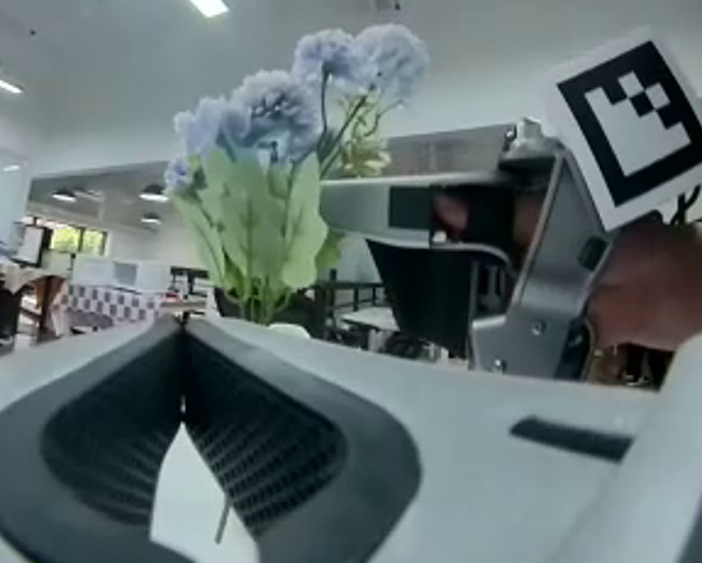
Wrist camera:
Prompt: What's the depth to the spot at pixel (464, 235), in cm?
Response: 17 cm

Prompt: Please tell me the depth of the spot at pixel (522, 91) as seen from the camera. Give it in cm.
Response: 288 cm

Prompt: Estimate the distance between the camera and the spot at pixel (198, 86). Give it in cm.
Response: 344 cm

